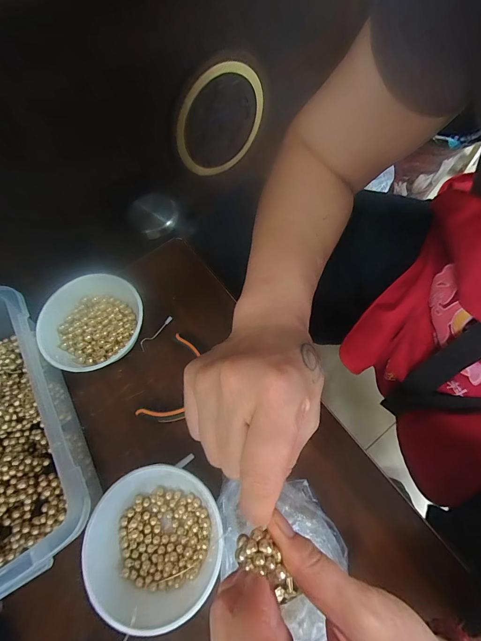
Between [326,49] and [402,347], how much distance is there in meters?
0.621

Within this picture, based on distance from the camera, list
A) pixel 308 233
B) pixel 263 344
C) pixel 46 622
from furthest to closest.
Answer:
pixel 46 622 > pixel 308 233 > pixel 263 344

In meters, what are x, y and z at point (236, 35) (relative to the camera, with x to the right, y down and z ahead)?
(-0.006, -0.431, 0.465)

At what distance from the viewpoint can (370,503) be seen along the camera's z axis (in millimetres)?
307

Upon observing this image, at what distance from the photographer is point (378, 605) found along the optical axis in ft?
0.479

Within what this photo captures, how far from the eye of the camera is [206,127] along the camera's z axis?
1.946 ft

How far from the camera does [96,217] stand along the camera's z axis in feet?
1.920

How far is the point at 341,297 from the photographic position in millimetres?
398

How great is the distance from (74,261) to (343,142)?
59.3cm

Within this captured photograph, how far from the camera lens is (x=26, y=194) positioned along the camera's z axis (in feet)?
1.727

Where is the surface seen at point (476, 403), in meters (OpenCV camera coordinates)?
(0.276, 0.098, 0.360)

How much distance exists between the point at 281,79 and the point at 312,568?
30.34 inches

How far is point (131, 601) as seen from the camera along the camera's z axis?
254 mm

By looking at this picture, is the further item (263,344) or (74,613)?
(74,613)

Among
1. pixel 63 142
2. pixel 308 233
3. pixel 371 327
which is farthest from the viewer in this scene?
pixel 63 142

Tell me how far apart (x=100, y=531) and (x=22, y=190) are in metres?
0.535

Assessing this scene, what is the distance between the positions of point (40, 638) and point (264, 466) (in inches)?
12.28

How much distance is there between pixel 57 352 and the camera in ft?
1.112

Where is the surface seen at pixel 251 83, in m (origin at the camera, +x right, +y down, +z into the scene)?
(0.021, -0.461, 0.598)

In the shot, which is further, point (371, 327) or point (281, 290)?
point (371, 327)

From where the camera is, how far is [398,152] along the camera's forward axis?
24.5 centimetres

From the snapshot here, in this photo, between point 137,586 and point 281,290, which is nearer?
point 281,290

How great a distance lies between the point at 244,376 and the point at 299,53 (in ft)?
2.389
